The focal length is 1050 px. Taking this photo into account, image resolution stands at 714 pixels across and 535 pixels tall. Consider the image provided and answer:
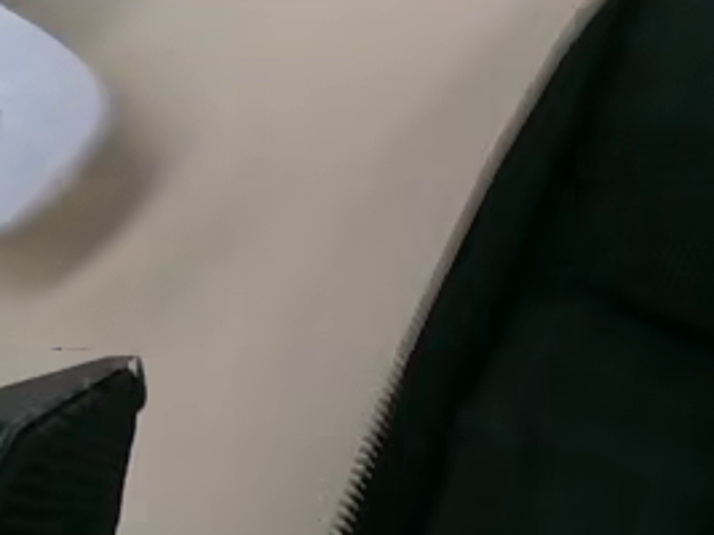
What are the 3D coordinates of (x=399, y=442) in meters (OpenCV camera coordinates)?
(0.007, 0.028, 0.165)

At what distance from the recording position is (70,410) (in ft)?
0.274

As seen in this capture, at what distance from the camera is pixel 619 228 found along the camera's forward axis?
19.0 centimetres

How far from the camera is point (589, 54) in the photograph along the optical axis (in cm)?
21.6

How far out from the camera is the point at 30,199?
22.9cm

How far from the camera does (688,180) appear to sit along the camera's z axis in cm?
19.4

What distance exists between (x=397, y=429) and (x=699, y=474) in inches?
1.87

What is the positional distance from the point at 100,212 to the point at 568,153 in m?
0.107

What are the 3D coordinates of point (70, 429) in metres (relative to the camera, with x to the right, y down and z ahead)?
(-0.022, 0.013, 0.083)

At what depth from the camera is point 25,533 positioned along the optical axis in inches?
2.85

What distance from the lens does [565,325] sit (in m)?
0.180

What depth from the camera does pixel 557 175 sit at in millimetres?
198

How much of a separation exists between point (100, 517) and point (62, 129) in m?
0.166

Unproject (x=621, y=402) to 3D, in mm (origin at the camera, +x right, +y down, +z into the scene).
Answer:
(43, 22, 169)

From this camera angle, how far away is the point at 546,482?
0.529 feet

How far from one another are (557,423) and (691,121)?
7.2 centimetres
